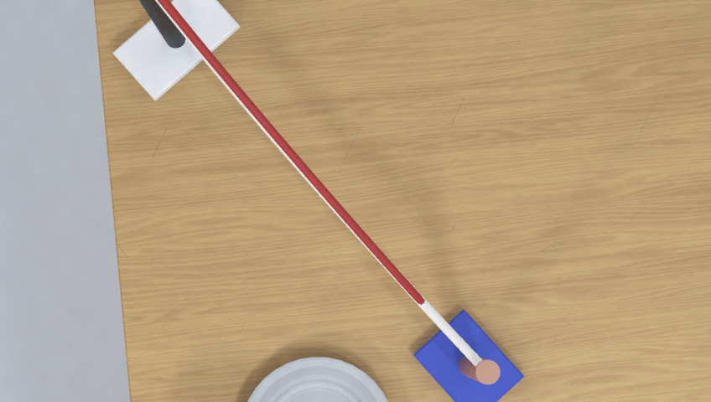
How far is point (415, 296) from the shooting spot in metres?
1.24

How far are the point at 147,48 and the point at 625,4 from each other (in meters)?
0.53

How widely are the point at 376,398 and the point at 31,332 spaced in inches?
44.03

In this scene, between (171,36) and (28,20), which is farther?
(28,20)

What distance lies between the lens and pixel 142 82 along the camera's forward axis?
1412mm

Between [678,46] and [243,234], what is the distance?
52.1 cm

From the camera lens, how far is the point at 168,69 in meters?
1.41

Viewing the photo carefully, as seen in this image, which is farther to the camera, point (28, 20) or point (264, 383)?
point (28, 20)

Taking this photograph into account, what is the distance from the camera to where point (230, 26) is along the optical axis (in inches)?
55.84

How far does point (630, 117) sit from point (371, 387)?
408mm

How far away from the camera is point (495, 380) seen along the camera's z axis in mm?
1192

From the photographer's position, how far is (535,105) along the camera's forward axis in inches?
56.16

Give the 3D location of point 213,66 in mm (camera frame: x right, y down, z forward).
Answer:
(-127, -121, 1166)

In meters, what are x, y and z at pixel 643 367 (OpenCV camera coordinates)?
(0.310, 0.179, 1.400)

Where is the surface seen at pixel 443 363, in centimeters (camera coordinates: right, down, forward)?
(9.4, 17.3, 138.4)

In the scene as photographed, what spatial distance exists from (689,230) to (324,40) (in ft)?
1.48

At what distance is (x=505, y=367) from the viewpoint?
1384mm

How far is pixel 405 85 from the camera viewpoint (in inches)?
56.22

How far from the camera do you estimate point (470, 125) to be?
4.672ft

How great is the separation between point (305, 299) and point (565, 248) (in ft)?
0.94
